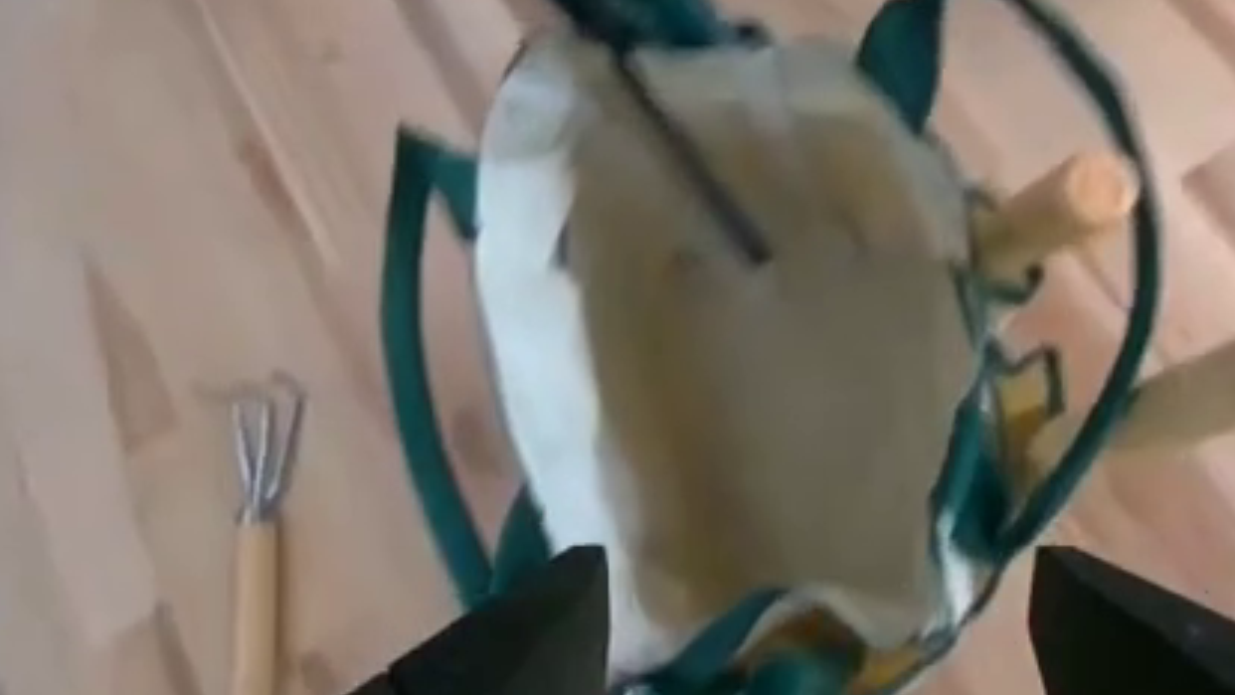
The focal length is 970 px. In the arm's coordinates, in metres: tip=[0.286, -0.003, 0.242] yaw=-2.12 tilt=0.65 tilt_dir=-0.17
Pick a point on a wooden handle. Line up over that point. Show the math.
Wooden handle: at (255, 583)
Where the gripper would land: (935, 614)
Offset right in the picture ≈ -0.293 m
Offset up in the picture ≈ 0.019 m
Picture right, in the arm's axes = (cos(yaw), sin(yaw)) = (cos(-2.12), sin(-2.12)) = (-0.522, -0.853)
Picture up, in the arm's axes = (-sin(yaw), cos(yaw)) = (0.853, -0.522)
Move = offset right * picture right + offset up * picture up = -0.293 * (-0.522, -0.853) + 0.019 * (0.853, -0.522) = (0.169, 0.240) m
New position = tip + move = (0.286, -0.003) + (0.169, 0.240) = (0.455, 0.237) m
Length of the move = sqrt(0.169^2 + 0.240^2) = 0.294 m
Lined up already (within 0.02 m)? 0.294 >= 0.02, so no
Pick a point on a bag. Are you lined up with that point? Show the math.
Bag: at (818, 508)
Where the gripper would land: (935, 614)
Offset right in the picture ≈ -0.055 m
Offset up in the picture ≈ 0.045 m
Picture right, in the arm's axes = (cos(yaw), sin(yaw)) = (cos(-2.12), sin(-2.12)) = (-0.522, -0.853)
Picture up, in the arm's axes = (-sin(yaw), cos(yaw)) = (0.853, -0.522)
Move = offset right * picture right + offset up * picture up = -0.055 * (-0.522, -0.853) + 0.045 * (0.853, -0.522) = (0.067, 0.023) m
New position = tip + move = (0.286, -0.003) + (0.067, 0.023) = (0.353, 0.020) m
Length of the move = sqrt(0.067^2 + 0.023^2) = 0.071 m
Lined up (within 0.02 m)? 0.071 >= 0.02, so no
